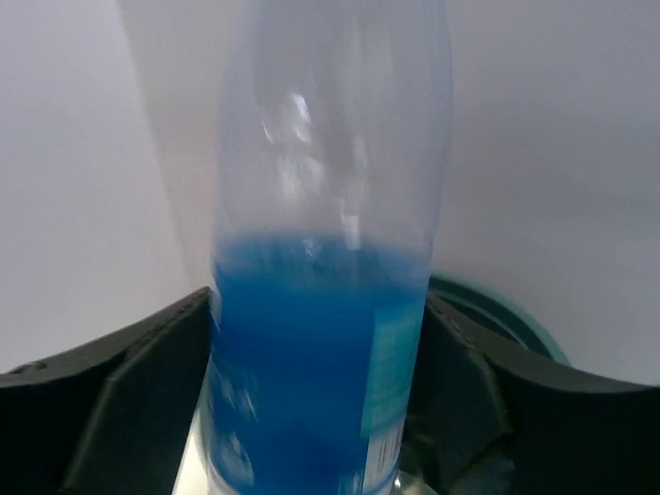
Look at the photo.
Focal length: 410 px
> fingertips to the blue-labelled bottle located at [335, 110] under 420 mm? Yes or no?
yes
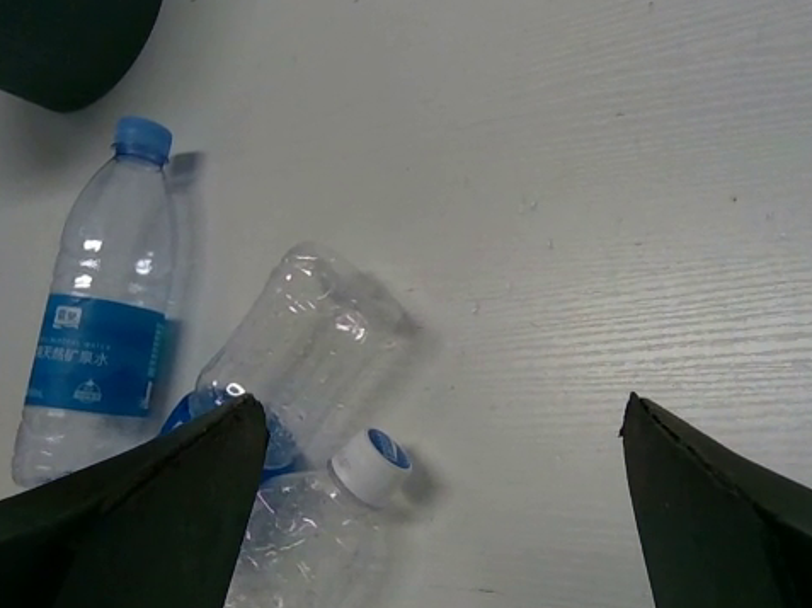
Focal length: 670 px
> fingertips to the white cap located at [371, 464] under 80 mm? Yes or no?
no
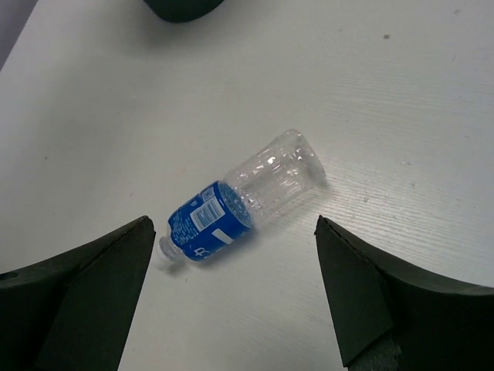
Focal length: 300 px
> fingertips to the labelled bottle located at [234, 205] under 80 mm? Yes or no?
no
